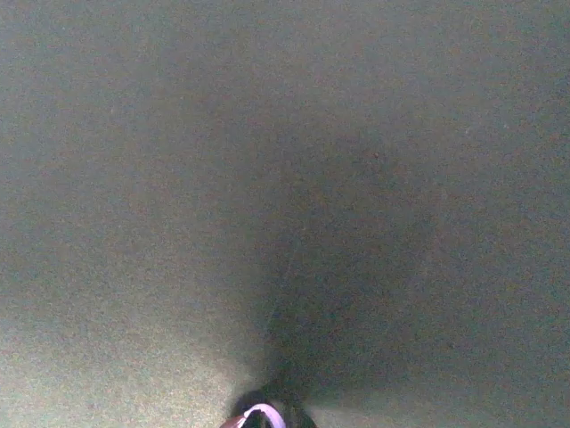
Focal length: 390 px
Estimate the distance between the camera and point (536,37). In inches, please. Round it.
5
How far into the scene is point (404,262), counting from the camera? In inches, please. Round it.
5
distance from camera to point (54,76)? In inches, please. Round it.
5
How far into the scene is point (480,315), counting from the camera? In inches, please. Round it.
5
Give me the direct distance from point (480,315) to point (54,76). In inches, please. Round it.
6
What is the true 3D distance from point (80,119) to point (433,60)? In inches, please. Round it.
5
